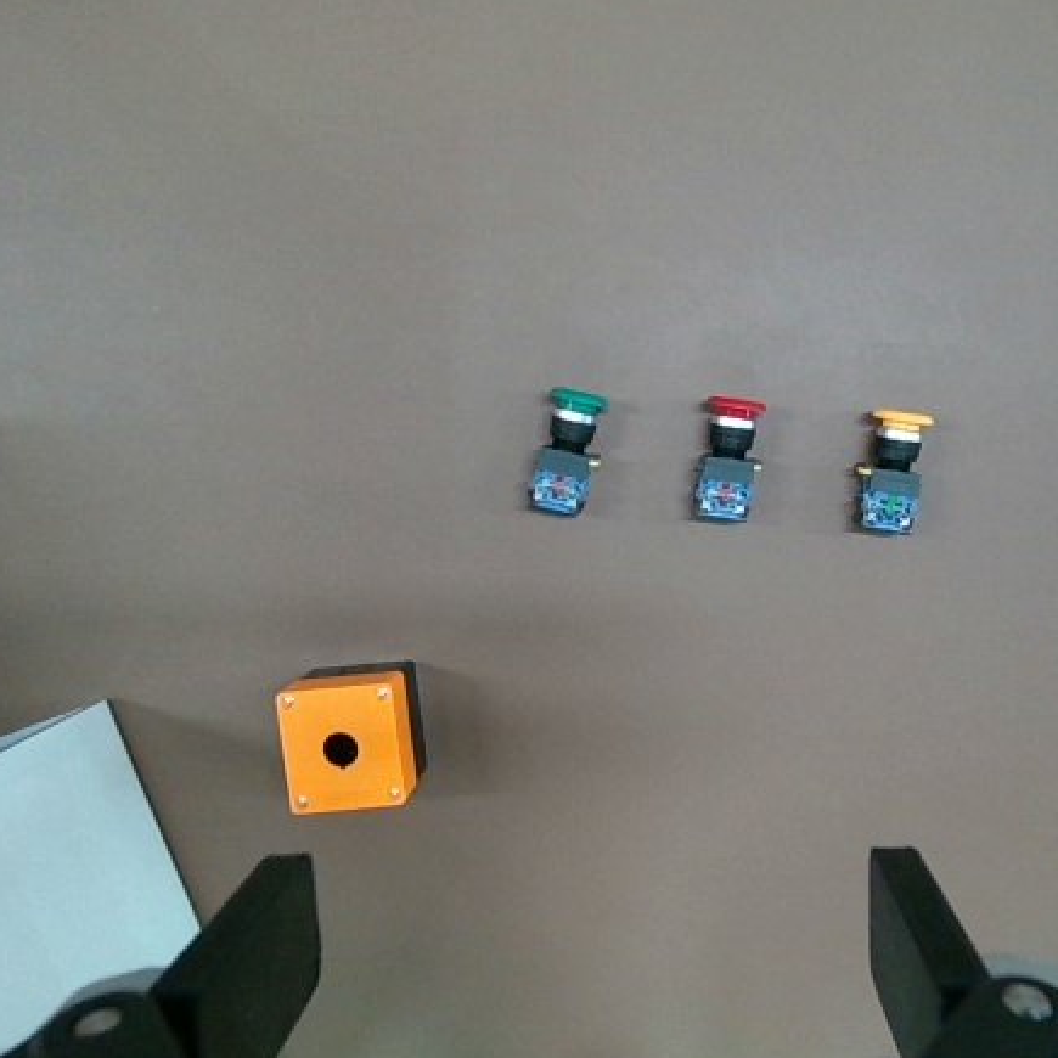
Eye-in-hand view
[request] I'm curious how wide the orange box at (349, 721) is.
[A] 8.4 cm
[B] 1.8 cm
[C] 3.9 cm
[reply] [A]
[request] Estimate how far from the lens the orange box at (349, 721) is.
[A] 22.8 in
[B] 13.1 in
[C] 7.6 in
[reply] [A]
